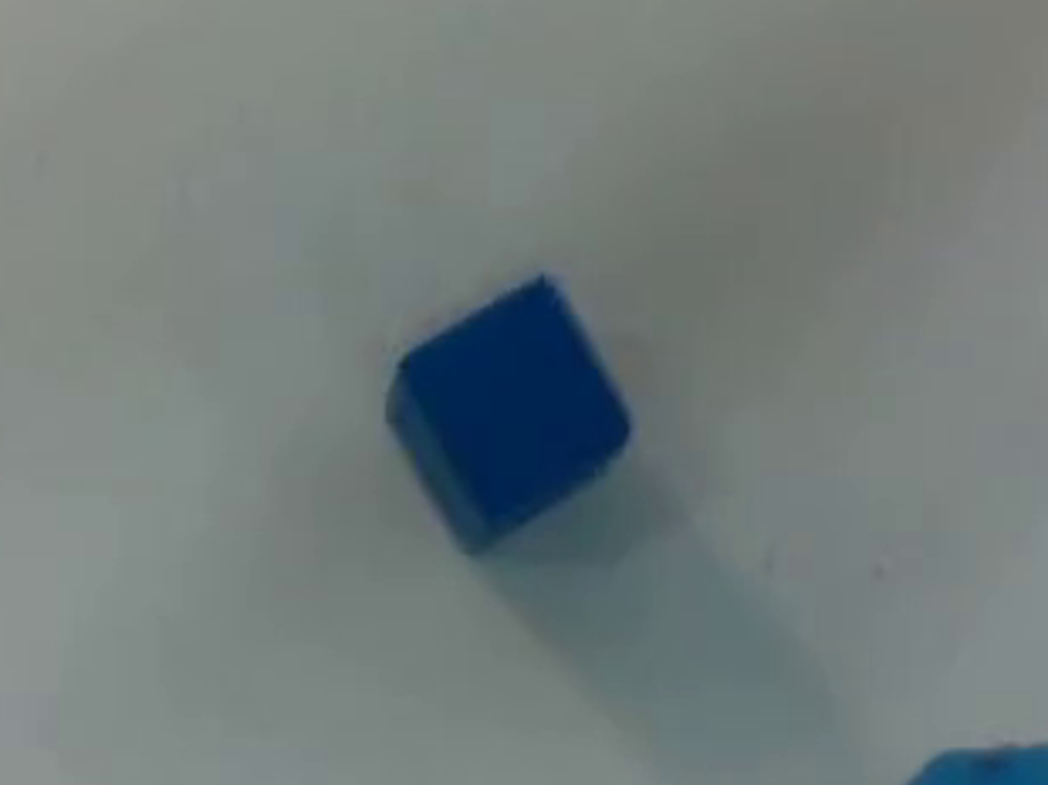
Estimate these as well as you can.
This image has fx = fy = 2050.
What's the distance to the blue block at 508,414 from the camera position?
roughly 12.9 in

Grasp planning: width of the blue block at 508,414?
roughly 1.3 in

